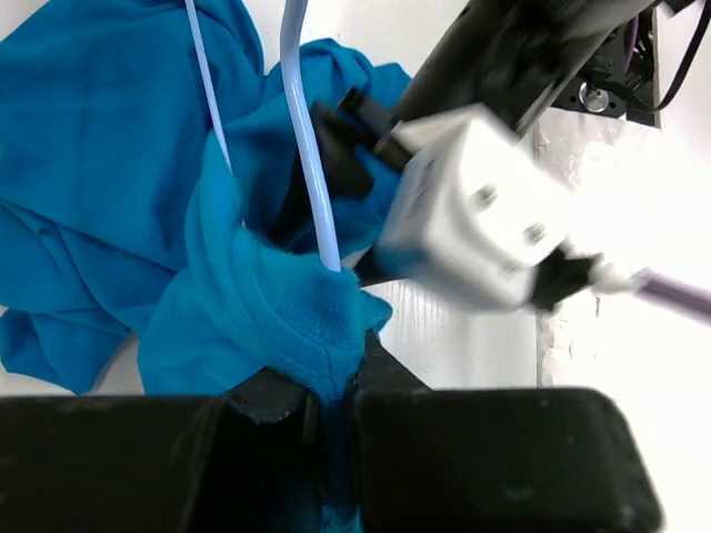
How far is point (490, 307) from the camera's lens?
0.434 ft

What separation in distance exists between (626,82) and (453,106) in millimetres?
326

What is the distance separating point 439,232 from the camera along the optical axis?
0.118 metres

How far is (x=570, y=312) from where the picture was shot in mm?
365

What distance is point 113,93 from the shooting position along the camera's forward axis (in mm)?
264

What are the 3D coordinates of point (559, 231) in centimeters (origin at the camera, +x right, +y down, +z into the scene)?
(5.8, -1.2, 12.5)

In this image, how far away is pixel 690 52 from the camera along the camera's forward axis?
0.404 m

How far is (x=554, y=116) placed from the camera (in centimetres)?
38.3

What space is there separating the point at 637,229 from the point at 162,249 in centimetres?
39.1

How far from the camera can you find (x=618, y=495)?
2.9cm

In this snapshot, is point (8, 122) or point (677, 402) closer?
point (8, 122)

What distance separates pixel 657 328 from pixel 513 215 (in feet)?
1.152

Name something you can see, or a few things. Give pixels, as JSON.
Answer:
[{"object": "wire hanger", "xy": [311, 156]}]

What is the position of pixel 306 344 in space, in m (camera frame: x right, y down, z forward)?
(-0.012, 0.016, 0.098)

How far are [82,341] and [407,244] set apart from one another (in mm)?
215

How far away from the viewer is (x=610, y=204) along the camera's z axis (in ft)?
1.263

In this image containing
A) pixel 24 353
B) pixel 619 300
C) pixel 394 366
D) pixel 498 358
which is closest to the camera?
pixel 394 366

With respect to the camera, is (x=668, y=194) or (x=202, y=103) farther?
(x=668, y=194)
